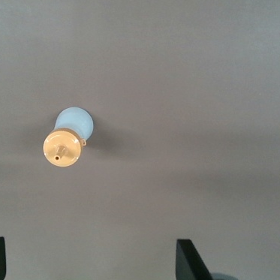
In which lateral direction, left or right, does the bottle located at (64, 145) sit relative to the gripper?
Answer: left
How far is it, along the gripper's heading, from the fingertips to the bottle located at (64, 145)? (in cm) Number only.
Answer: 24.1
